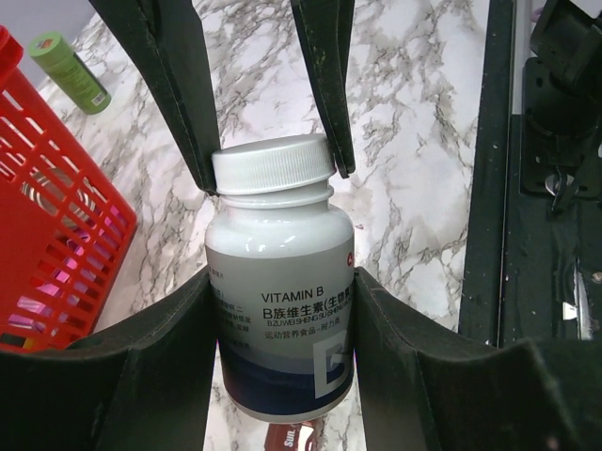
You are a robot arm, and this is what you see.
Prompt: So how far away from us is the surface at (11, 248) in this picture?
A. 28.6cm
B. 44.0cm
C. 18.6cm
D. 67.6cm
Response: A

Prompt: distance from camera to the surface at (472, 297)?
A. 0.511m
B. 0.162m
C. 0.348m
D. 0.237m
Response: C

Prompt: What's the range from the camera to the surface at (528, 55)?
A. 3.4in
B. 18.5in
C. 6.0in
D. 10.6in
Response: B

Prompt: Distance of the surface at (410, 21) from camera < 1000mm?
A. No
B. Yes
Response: B

